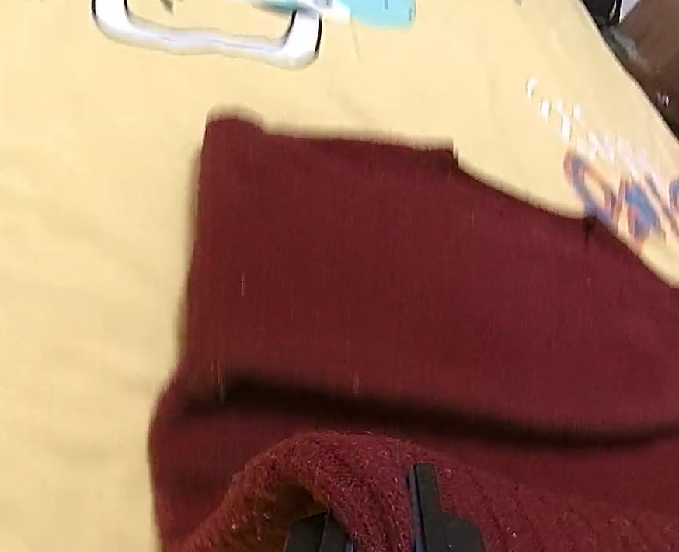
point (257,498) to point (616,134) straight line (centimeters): 76.9
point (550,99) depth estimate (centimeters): 60.7
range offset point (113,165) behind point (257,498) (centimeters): 20.0
